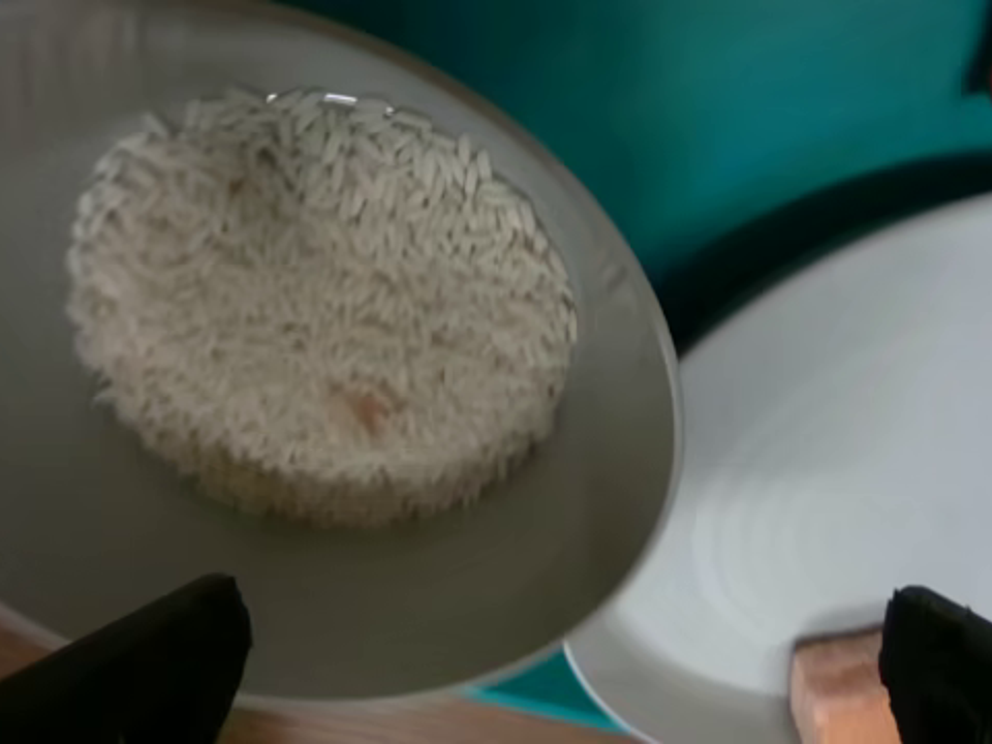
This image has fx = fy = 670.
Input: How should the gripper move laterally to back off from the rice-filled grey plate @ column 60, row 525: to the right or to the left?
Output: right
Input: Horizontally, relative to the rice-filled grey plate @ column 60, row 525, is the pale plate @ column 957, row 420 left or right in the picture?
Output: right
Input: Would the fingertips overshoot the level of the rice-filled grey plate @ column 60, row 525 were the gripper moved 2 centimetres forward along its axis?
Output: no
